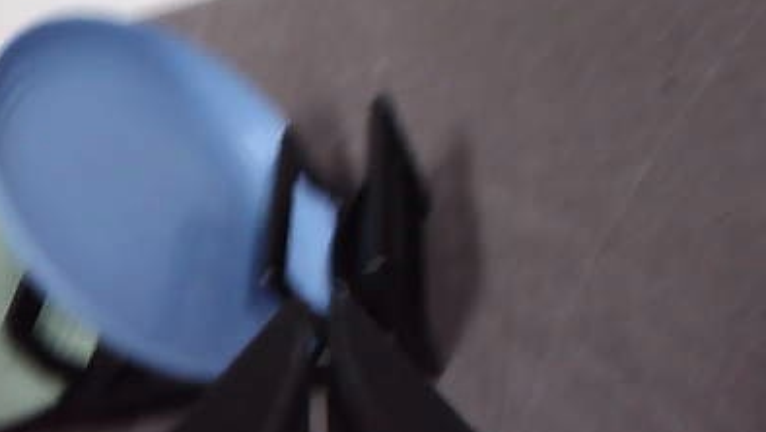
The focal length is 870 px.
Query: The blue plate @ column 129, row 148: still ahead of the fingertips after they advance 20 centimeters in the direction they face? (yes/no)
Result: yes
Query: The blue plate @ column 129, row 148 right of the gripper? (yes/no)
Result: no
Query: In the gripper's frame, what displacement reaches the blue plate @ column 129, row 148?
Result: 8.9 centimeters to the left, 9.4 centimeters down, 28.0 centimeters forward
